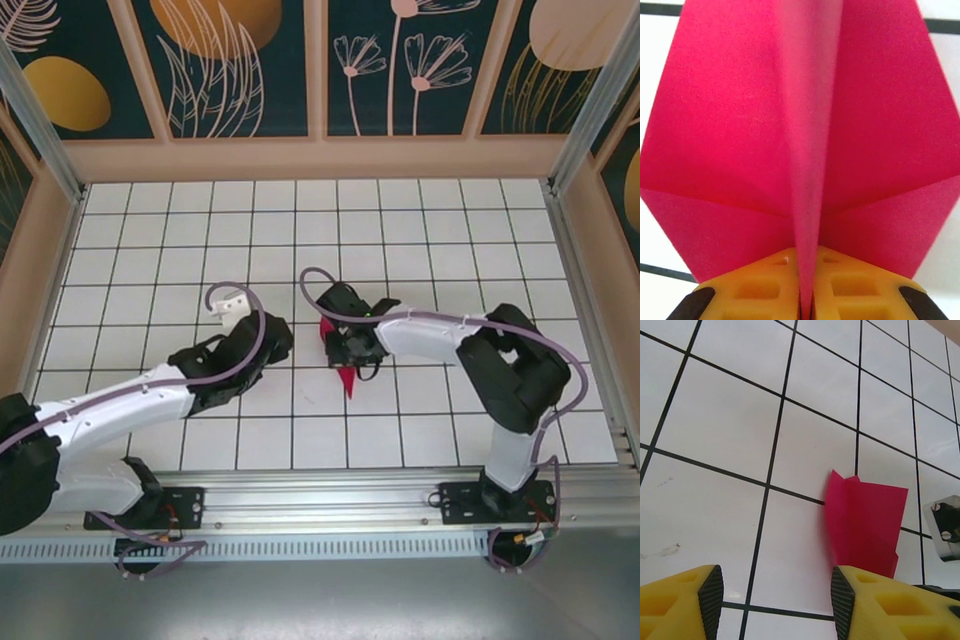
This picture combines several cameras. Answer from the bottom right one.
1. How far apart are the jaw tips and the plane at <864, 520>?
~178 mm
